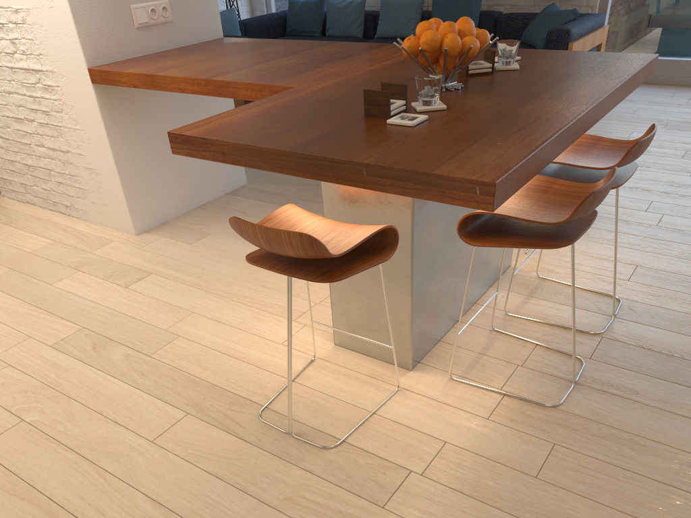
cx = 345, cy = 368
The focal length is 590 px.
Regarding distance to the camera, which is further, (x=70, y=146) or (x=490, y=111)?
(x=70, y=146)

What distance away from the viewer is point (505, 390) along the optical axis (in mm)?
2187

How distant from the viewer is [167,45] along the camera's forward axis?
334 centimetres

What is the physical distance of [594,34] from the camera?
5.31 meters

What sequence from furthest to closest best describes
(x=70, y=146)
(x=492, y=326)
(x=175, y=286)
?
(x=70, y=146) > (x=175, y=286) > (x=492, y=326)

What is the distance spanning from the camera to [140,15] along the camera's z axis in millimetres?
3141

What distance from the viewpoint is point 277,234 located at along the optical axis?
1.60m

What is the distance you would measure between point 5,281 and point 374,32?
5.33 m

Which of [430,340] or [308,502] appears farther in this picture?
[430,340]

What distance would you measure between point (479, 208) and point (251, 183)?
309 cm

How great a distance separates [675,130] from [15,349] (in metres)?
4.83

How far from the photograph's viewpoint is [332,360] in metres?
2.41

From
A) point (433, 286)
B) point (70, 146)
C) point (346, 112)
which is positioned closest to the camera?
point (346, 112)

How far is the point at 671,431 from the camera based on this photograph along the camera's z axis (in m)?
1.97

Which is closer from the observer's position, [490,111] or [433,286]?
[490,111]

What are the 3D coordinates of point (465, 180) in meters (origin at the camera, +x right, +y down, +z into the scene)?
(0.29, -0.45, 1.40)

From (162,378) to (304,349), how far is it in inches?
23.1

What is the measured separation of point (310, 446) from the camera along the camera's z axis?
2012mm

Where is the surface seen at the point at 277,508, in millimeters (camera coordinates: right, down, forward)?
(-208, 428, 1802)

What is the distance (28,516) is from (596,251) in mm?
2791

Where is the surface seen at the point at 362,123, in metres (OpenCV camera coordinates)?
(0.05, -0.77, 1.84)

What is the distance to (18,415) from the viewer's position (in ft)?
7.35

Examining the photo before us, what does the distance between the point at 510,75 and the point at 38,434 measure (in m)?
2.24
